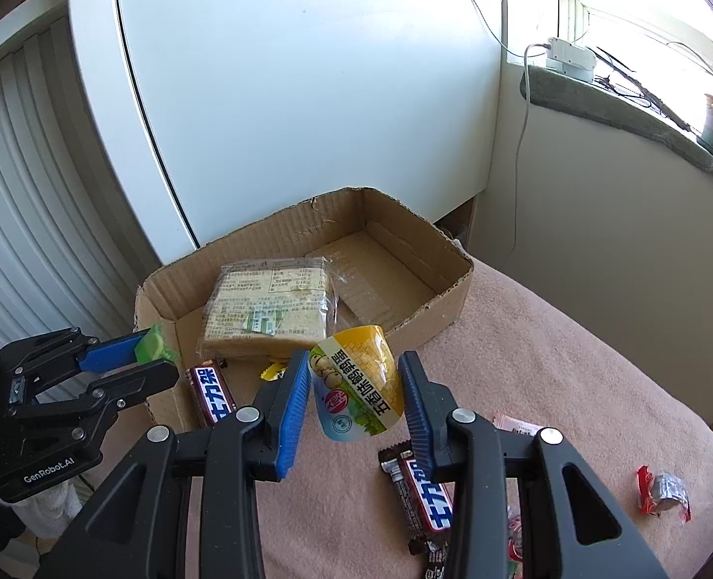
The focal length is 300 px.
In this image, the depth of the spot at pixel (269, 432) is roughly 0.072 meters.
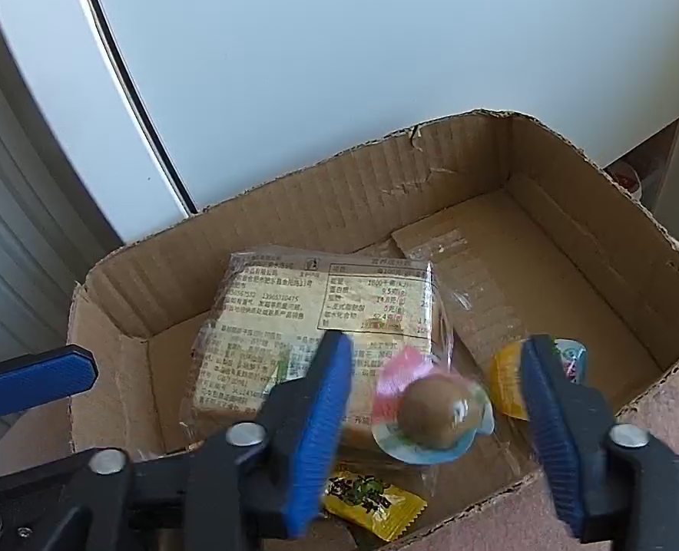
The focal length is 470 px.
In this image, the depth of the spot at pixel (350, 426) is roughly 0.178 meters.
